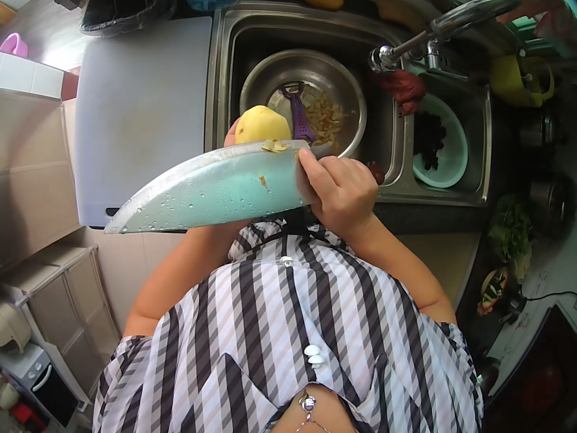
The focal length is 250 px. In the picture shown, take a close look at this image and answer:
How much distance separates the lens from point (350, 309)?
0.660 ft

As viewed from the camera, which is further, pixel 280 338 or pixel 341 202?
pixel 341 202

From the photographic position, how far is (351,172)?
273 millimetres

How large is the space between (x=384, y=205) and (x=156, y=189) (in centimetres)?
47.4

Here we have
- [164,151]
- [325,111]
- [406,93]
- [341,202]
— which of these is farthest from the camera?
[325,111]

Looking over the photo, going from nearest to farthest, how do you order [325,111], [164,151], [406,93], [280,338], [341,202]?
[280,338], [341,202], [164,151], [406,93], [325,111]

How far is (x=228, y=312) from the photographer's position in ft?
0.61

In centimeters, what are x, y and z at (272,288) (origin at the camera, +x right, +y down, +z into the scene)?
(-1.3, 6.2, 20.6)

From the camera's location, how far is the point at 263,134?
25.8cm

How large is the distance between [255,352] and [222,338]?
3.0 centimetres

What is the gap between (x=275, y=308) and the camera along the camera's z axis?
189 millimetres

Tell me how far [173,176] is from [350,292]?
0.19 meters

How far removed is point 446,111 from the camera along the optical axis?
62.7 cm

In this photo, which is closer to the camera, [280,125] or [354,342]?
[354,342]

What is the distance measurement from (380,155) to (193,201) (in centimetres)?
53.5

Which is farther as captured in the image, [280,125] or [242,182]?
[280,125]

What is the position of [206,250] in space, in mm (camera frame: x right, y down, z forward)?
(-99, 42, 285)

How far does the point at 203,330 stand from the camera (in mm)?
176

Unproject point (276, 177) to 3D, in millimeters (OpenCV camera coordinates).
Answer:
(-13, -41, 255)

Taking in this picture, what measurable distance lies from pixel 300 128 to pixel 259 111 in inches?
16.75

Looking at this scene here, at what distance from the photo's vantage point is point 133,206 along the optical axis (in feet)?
0.58

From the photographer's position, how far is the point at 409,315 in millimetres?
200

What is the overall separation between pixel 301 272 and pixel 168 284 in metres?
0.17
